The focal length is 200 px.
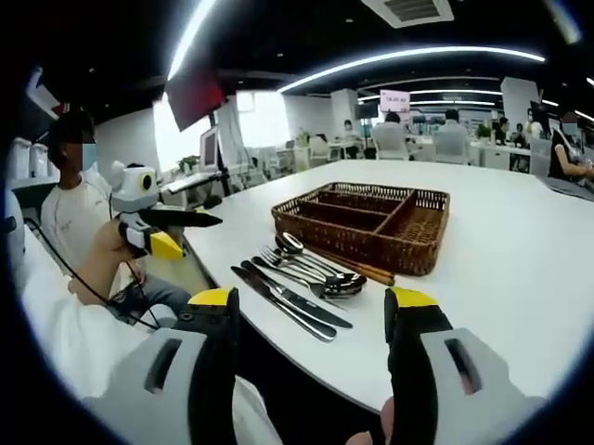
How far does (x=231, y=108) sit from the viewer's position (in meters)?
3.78

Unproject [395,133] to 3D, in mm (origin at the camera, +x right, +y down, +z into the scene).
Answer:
(1106, -933, 2153)

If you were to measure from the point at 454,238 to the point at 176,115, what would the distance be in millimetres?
1411

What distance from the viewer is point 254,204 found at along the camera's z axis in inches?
27.15

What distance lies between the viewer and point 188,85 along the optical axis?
0.76 m

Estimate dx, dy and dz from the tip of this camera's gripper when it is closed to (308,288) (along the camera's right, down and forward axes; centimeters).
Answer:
(-0.9, 5.7, 13.0)

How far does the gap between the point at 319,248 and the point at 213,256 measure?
0.729 feet

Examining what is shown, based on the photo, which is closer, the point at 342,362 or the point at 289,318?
the point at 342,362

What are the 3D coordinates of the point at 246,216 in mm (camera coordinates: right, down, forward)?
(-185, 24, 580)

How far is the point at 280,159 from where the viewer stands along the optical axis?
410.8cm

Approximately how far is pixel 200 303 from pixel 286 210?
400 millimetres

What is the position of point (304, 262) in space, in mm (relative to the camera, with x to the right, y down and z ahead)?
(-4, 91, 319)

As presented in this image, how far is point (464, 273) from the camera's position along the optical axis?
204mm

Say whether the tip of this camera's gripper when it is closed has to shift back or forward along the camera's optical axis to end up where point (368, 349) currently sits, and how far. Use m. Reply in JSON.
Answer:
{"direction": "forward", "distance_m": 0.023}

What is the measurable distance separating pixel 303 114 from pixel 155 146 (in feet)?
12.65

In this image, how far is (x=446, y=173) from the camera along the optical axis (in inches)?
29.06

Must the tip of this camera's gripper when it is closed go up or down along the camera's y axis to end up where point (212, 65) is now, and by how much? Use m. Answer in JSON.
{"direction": "up", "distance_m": 0.712}

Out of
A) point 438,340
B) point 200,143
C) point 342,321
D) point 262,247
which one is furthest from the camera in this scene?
point 200,143

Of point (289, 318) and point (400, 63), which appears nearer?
point (289, 318)

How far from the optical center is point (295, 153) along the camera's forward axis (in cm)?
394.9

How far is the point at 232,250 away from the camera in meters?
0.39

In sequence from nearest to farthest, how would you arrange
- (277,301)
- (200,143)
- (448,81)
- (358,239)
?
(277,301) → (358,239) → (200,143) → (448,81)

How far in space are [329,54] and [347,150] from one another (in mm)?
2136

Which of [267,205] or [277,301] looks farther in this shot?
[267,205]

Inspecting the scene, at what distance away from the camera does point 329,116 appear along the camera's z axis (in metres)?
5.49

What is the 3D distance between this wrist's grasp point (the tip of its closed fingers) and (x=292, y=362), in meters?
0.11

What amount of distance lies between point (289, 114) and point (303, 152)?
170.4 centimetres
